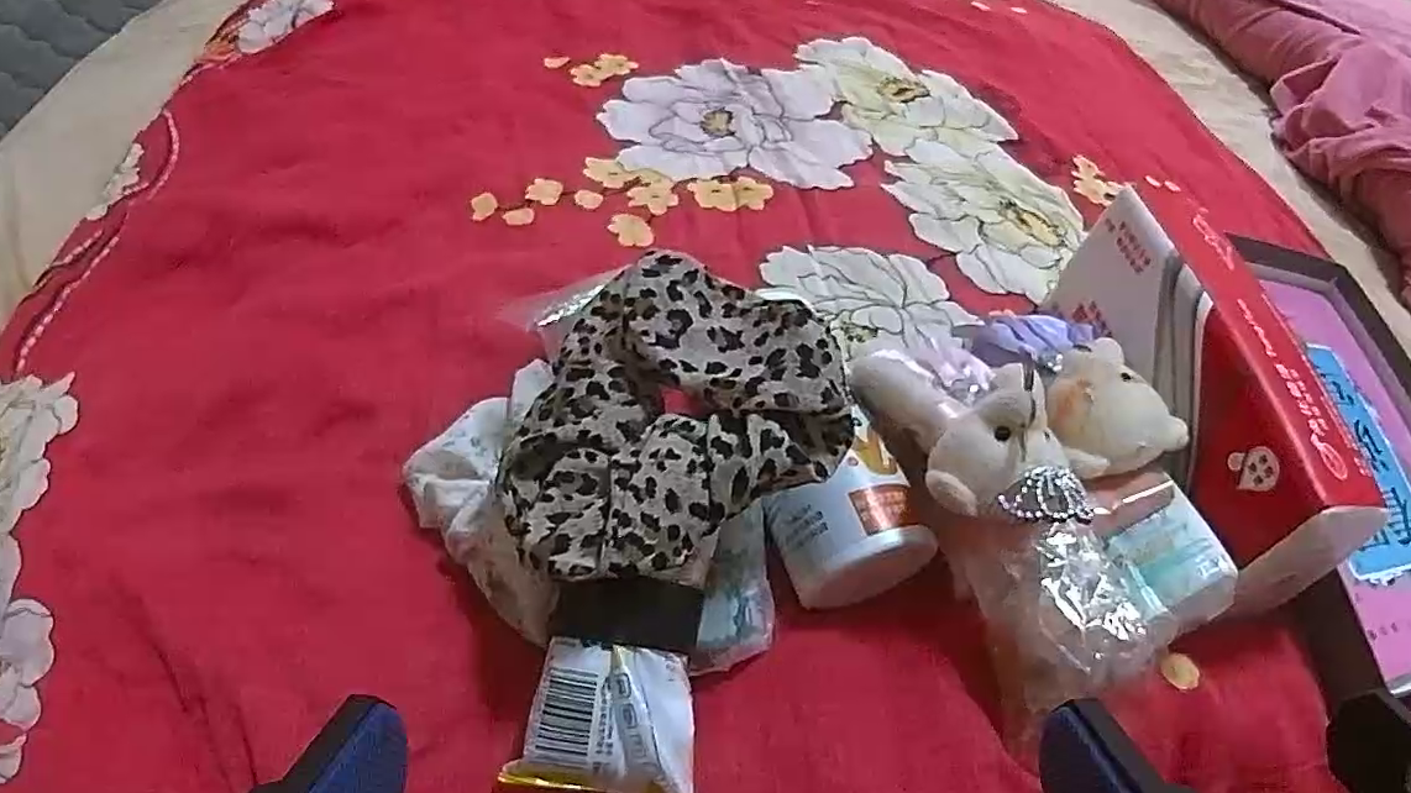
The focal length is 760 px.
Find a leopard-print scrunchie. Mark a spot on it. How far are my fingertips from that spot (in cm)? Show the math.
Where the fingertips would meet: at (728, 681), depth: about 13.1 cm
Leopard-print scrunchie: at (615, 487), depth: about 18.7 cm
Forward = object depth - fingertip depth = 18.7 - 13.1 = 5.6 cm
Right of the fingertips: about -2.8 cm
Down from the fingertips: about -3.4 cm
Straight-line distance = sqrt(forward^2 + right^2 + down^2) = sqrt(5.6^2 + (-2.8)^2 + (-3.4)^2) = 7.1 cm
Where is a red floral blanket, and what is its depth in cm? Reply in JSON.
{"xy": [169, 542], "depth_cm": 21.9}
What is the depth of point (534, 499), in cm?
20.3
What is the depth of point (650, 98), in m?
0.43
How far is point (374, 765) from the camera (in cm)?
9.9
